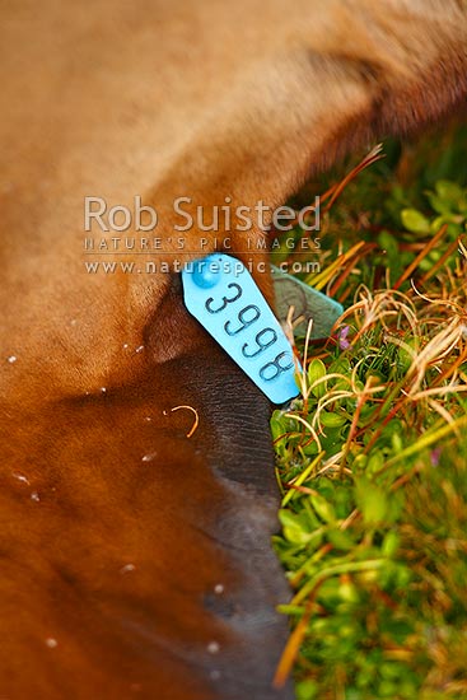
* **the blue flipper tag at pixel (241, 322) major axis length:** 5 cm
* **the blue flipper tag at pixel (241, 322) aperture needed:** 2 cm
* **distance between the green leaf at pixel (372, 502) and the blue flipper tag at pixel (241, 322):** 7 cm
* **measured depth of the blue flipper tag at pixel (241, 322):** 36 cm
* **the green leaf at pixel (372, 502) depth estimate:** 32 cm
